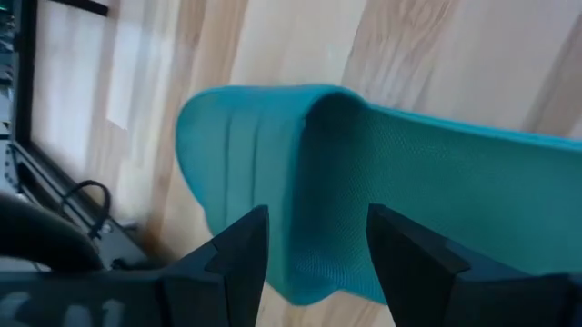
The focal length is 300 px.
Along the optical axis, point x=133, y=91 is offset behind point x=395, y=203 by 14.3 centimetres.
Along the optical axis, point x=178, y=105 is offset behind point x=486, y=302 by 20.7 centimetres.
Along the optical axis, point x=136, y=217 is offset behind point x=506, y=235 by 17.7 centimetres.
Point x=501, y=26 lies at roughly 12.9 centimetres from the camera.
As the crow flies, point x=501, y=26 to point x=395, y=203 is 9.4 centimetres.
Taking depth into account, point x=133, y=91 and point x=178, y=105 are 7.7 centimetres apart.
